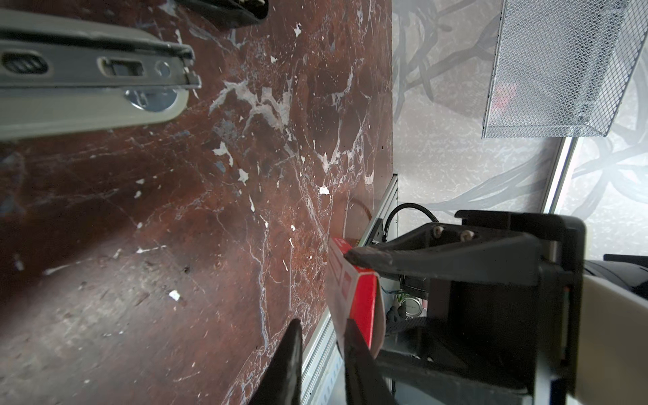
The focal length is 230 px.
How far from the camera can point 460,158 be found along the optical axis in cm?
60.8

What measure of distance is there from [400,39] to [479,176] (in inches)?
15.20

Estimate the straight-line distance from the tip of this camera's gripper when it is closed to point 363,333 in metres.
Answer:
0.019

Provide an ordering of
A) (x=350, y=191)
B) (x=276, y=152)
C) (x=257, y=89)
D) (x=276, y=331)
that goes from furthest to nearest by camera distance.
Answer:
1. (x=350, y=191)
2. (x=276, y=331)
3. (x=276, y=152)
4. (x=257, y=89)

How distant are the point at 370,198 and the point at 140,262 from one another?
40.8cm

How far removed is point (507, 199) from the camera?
1.978 feet

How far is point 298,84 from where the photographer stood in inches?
8.66

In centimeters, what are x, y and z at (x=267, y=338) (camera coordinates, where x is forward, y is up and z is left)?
(21.2, -11.9, 5.1)

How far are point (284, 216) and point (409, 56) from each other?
1.792 feet

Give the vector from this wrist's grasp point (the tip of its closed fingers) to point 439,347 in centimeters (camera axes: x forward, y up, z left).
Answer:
(3.2, -2.5, -6.6)

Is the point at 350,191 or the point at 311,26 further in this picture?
the point at 350,191

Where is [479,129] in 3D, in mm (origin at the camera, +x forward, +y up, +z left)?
(562, 168, -389)

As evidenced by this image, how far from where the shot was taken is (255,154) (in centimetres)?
18.0

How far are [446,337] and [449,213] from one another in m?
0.636

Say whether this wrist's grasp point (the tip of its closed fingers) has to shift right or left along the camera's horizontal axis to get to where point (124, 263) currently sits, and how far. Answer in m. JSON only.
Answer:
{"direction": "left", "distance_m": 0.095}

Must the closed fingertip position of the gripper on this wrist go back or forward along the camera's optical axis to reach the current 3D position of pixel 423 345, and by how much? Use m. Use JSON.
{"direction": "forward", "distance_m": 0.043}

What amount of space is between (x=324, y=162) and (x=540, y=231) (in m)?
0.208

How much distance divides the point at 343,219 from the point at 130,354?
27.4 cm

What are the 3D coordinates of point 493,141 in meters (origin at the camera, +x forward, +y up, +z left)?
(0.562, 0.138, -0.423)

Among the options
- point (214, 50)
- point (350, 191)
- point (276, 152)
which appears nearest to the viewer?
point (214, 50)

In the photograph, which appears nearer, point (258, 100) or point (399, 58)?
point (258, 100)

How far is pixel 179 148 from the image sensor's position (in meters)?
0.128

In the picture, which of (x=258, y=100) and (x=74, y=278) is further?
(x=258, y=100)

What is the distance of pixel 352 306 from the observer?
0.318 feet

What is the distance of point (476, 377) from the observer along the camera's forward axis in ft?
0.326

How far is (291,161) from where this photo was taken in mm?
222

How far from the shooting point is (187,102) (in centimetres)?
13.0
